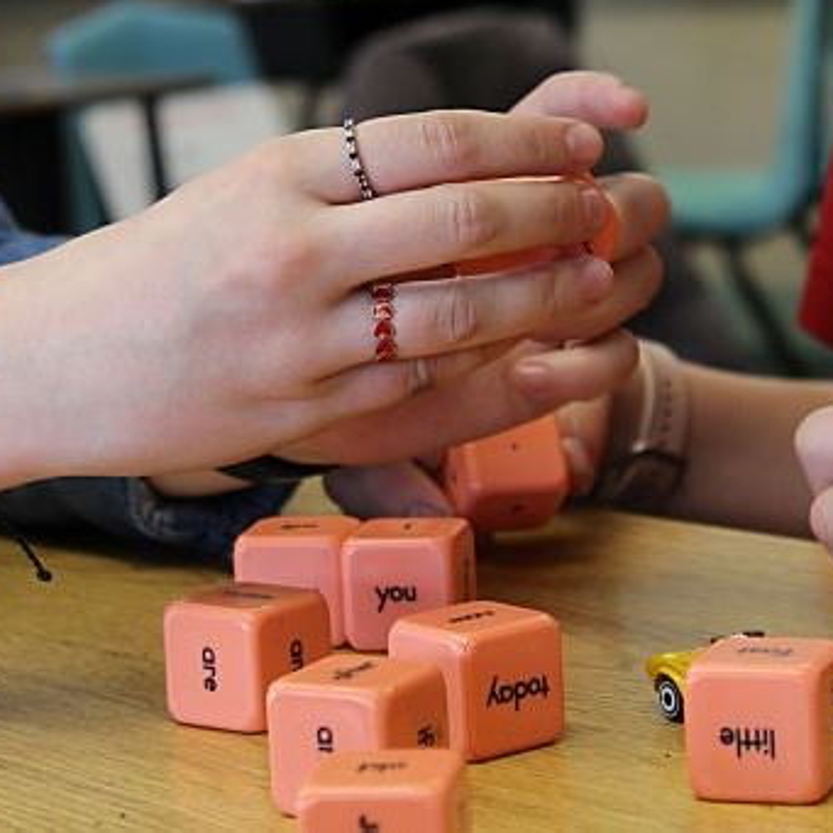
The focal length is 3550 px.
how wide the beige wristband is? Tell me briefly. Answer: Roughly 2.5 centimeters.
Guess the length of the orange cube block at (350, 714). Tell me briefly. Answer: Around 4.4 centimeters, longest side.
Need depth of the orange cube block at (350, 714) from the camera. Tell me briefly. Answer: It's about 83.7 centimeters away.
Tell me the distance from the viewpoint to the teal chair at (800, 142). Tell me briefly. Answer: It's roughly 348.0 centimeters from the lens.
